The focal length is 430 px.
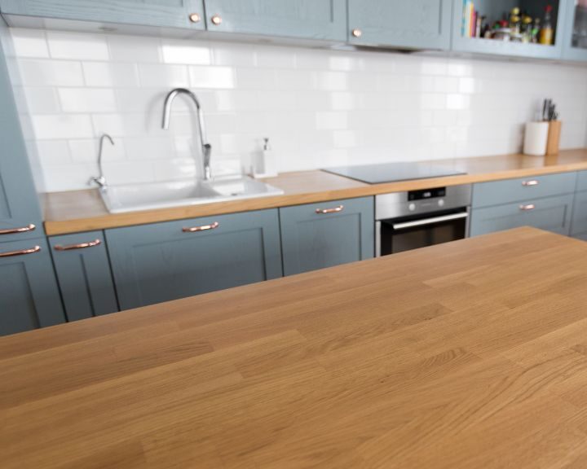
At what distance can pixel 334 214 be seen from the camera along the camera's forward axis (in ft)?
6.47

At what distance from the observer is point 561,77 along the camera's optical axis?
3.32 m

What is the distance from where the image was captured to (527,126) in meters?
3.14

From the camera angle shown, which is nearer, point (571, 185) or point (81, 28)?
point (81, 28)

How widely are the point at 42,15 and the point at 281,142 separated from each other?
1.24 meters

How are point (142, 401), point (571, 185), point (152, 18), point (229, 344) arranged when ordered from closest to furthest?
point (142, 401), point (229, 344), point (152, 18), point (571, 185)

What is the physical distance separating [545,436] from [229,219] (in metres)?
1.41

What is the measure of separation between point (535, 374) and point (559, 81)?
351 cm

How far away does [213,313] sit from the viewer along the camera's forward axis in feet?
2.66

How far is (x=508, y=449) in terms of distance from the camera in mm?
476

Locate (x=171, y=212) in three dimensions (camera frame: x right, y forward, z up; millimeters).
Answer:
(-472, 1646, 87)

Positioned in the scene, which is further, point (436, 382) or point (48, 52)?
point (48, 52)

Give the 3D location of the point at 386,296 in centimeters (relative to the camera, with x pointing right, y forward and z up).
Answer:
(19, 86, -13)

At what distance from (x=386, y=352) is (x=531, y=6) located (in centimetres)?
322

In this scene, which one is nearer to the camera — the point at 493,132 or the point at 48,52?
the point at 48,52

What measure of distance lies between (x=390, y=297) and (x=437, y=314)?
10cm

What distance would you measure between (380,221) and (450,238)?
51 cm

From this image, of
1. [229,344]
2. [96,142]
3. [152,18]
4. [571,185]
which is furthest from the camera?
[571,185]

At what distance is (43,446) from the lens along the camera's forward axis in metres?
0.50

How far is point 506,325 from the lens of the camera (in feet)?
2.41

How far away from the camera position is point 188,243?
5.62ft

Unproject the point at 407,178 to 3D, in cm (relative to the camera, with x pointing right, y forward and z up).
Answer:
(57, 213, 28)

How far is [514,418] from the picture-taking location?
1.71 ft
